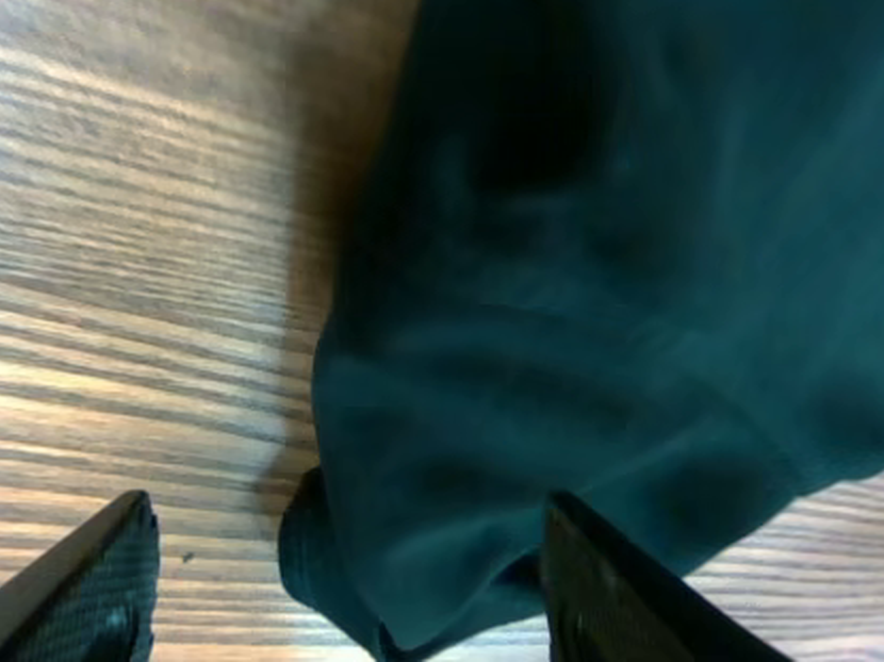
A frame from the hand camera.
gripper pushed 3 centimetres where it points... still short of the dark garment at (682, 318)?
Yes.
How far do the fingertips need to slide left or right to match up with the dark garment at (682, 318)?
My estimate is 0.073 metres to the right.
